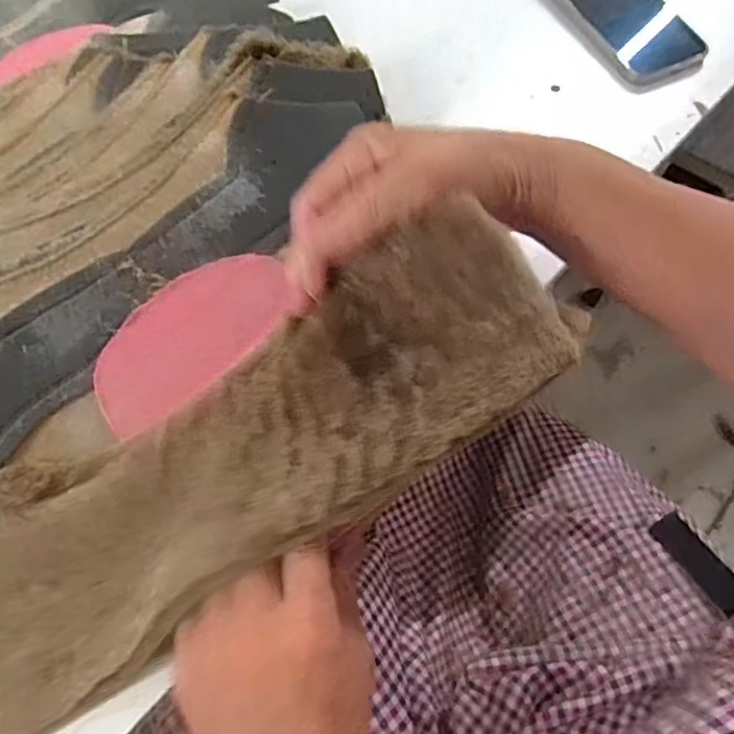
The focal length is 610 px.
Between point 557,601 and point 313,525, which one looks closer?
point 313,525

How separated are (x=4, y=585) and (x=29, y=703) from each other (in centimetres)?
5.5

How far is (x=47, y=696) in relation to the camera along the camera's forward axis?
288 millimetres

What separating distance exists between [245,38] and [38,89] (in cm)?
14.5

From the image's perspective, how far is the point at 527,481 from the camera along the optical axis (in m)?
0.559

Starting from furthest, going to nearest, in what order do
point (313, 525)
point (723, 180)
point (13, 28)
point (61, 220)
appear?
point (723, 180) > point (13, 28) > point (61, 220) > point (313, 525)

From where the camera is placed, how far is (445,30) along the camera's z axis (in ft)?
1.654

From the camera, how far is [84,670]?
0.291 m

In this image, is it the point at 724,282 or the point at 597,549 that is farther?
the point at 597,549

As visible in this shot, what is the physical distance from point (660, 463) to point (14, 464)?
40.50 inches

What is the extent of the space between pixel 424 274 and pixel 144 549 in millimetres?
190

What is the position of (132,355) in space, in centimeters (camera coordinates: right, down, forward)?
(-13.1, -0.6, 34.3)

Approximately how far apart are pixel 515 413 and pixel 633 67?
31.6 centimetres

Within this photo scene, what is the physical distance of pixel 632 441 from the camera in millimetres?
1095

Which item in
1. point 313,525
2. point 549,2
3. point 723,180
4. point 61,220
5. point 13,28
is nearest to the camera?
point 313,525

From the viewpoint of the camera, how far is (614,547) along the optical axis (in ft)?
1.615

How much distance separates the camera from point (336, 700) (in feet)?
0.815

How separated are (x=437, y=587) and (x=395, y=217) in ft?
1.200

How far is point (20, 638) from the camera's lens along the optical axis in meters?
0.293

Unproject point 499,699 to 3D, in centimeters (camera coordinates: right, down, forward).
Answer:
(8.6, 21.5, 39.9)

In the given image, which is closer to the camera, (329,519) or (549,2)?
(329,519)

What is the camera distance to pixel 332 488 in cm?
27.2

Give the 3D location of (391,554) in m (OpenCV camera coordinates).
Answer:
(0.021, 0.166, 0.542)
